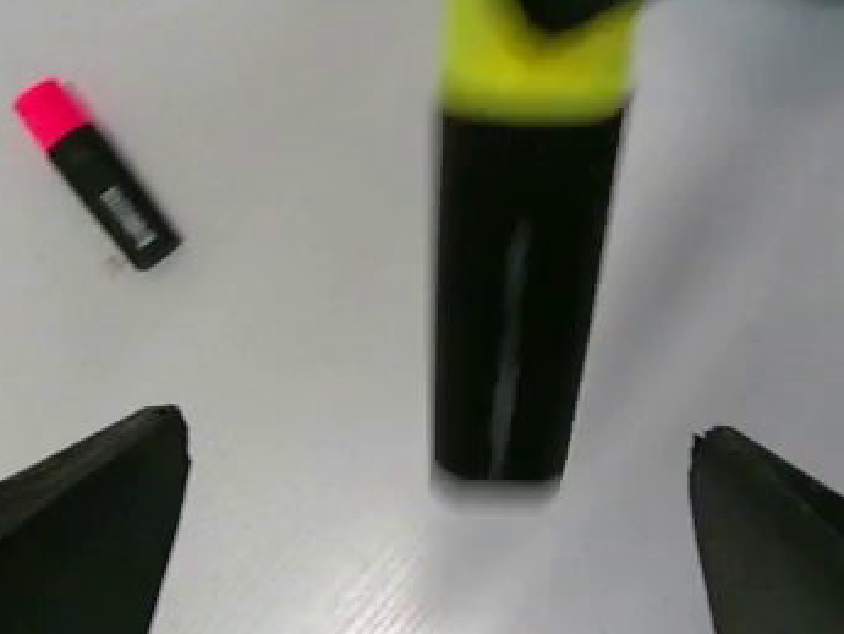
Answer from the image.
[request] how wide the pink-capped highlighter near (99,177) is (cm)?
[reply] 2.7 centimetres
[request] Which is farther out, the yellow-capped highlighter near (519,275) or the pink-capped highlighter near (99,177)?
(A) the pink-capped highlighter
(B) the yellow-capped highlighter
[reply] (A) the pink-capped highlighter
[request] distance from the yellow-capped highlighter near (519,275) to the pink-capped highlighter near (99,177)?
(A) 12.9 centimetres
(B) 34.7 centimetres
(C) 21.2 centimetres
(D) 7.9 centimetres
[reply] (B) 34.7 centimetres
